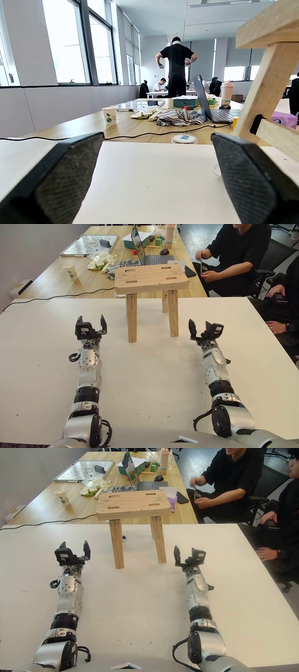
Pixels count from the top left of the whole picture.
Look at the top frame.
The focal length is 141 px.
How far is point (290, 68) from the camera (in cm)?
16.4
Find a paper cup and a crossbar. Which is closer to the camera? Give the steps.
Paper cup: at (109, 115), depth ≈ 74.2 cm
Crossbar: at (280, 136), depth ≈ 15.6 cm
Depths: 15.6 < 74.2
Closer to the camera: crossbar
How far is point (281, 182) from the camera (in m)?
0.047
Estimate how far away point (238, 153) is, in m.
0.066
